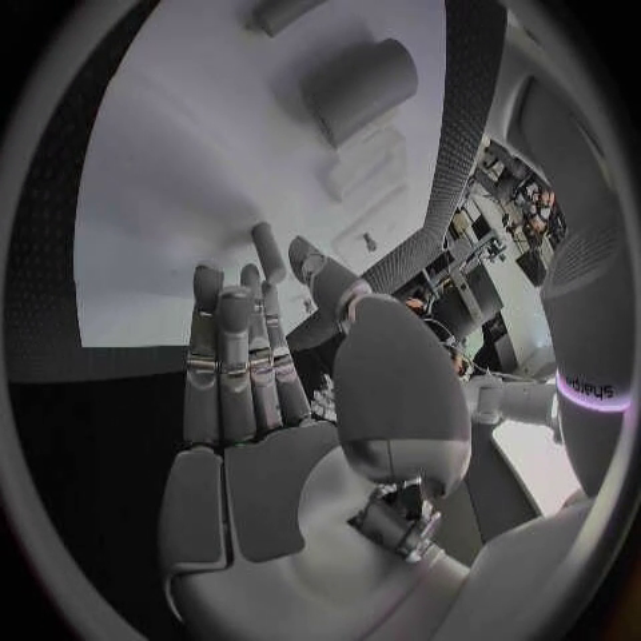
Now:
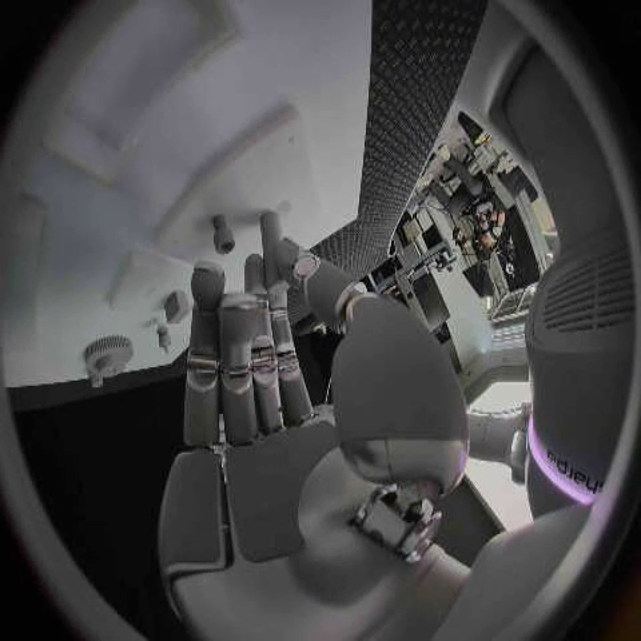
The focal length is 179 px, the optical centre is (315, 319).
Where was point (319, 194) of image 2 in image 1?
[406, 217]
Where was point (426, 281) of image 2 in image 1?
[479, 272]
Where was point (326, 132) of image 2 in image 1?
[415, 188]
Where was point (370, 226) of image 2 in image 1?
[430, 229]
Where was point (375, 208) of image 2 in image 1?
[434, 218]
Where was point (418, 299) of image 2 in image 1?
[472, 291]
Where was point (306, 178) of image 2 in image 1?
[402, 210]
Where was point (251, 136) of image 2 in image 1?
[388, 197]
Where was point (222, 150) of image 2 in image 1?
[376, 203]
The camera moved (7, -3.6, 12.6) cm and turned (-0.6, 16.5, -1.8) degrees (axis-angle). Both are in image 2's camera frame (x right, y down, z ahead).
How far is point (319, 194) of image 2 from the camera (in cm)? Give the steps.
Match in image 1: (406, 217)
Lens distortion: too large to triangulate
Depth ≈ 15.4 cm
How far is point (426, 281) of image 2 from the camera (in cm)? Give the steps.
Match in image 1: (479, 272)
Lens distortion: too large to triangulate
Depth ≈ 122.4 cm
